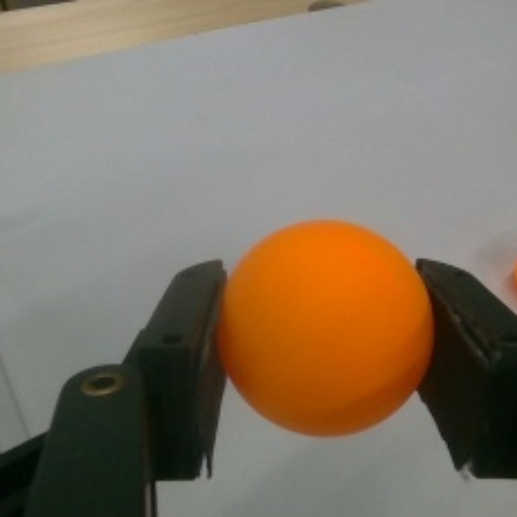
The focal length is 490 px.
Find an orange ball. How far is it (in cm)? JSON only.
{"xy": [327, 322], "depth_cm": 6.8}
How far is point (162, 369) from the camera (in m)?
0.072
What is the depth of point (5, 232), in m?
0.233
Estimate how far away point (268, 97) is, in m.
0.320
